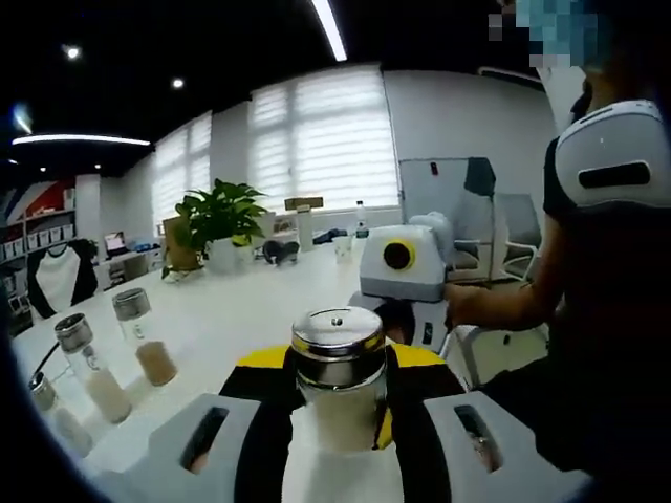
Is the spot at pixel (x=516, y=247) more in the foreground than the white counter near (x=231, y=314)? Answer yes or no.
Answer:
No.
For my depth test, please say which of the spot at pixel (x=169, y=156) and the spot at pixel (x=388, y=127) is the farther object.
Answer:
The spot at pixel (x=169, y=156).
distance from camera to the spot at pixel (x=417, y=166) (m)?
Answer:
1.91 m.
which one is more distant the spot at pixel (x=381, y=246) or the spot at pixel (x=207, y=112)
Answer:
The spot at pixel (x=207, y=112).
Distance of the spot at pixel (x=417, y=166) relative to the spot at pixel (x=169, y=156) (m)?
Answer:
3.76 m.
Distance, the white counter near (x=231, y=314) to the spot at pixel (x=207, y=112) (m)?
Answer:
3.40 m.
From the spot at pixel (x=247, y=149), how far is the spot at pixel (x=381, y=246) (m)?
Answer:
2.76 m.
